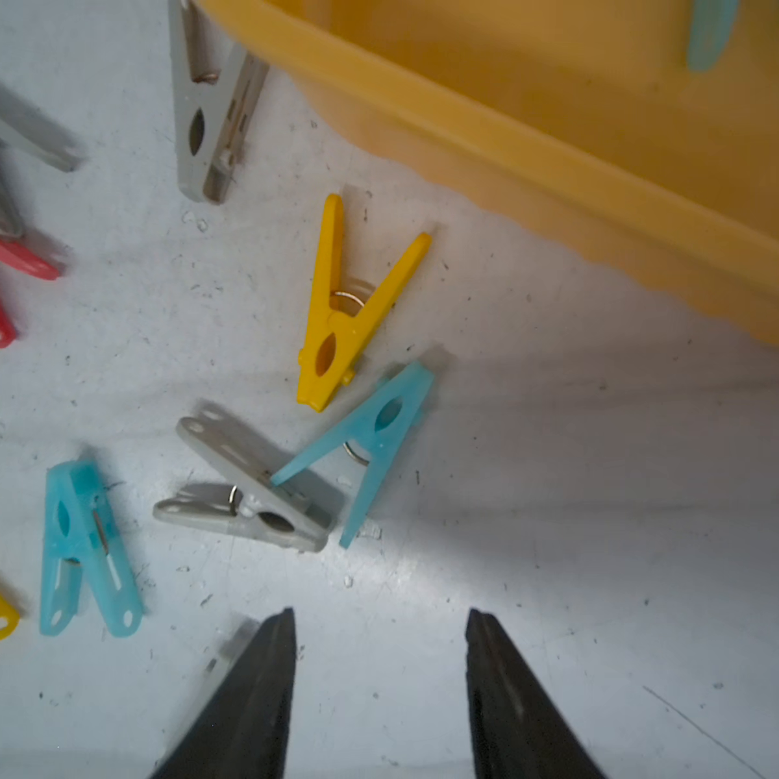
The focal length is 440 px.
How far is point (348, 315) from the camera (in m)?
0.131
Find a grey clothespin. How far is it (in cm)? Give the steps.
Position in the image: (217, 98)
Edge pixels: (174, 102), (257, 98)
Size in pixels = √((257 - 174)² + (102 - 98)²) = 83 px
True size ≈ 2.3 cm
Distance from the camera = focal length × true size / size in pixels = 440 × 2.3 / 83 = 12.2 cm
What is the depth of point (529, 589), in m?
0.135
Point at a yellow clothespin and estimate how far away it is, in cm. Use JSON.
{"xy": [338, 333], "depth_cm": 12.2}
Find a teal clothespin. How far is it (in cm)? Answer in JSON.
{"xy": [381, 420], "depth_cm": 12.6}
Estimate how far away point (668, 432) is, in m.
0.126
